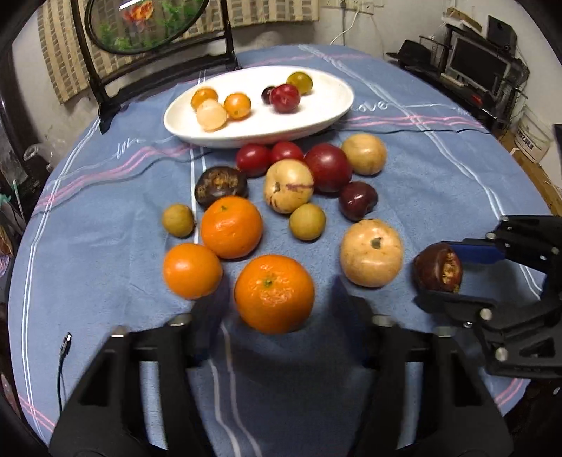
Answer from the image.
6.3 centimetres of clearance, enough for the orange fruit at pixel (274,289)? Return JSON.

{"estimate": true}

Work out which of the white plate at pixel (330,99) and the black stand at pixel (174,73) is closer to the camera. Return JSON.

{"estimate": "white plate"}

